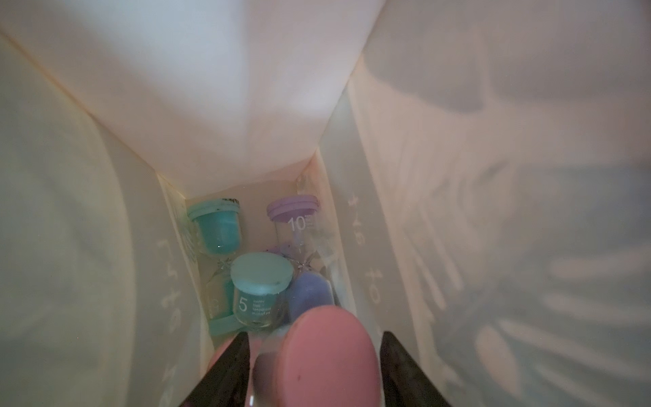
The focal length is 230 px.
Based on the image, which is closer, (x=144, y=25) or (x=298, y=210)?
(x=144, y=25)

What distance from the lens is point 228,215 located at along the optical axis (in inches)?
7.30

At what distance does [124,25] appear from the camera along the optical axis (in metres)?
0.048

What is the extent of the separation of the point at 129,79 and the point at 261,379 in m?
0.092

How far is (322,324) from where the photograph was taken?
7.4cm

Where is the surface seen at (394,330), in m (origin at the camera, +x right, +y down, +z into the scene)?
(0.038, 0.055, 0.111)

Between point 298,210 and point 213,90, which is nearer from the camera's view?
point 213,90

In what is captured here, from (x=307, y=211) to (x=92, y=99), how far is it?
122 mm

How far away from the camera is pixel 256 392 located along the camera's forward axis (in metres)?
0.077

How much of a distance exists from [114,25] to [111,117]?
0.037 m

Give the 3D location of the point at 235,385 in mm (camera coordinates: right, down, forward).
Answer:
(-27, 54, 75)

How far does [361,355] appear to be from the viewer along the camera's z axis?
0.245ft

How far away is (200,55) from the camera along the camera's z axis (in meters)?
0.058

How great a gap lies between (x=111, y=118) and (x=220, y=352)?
0.148m

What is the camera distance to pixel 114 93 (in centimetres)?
6.5

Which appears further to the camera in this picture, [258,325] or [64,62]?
[258,325]

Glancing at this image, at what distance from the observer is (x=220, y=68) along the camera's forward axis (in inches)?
2.47
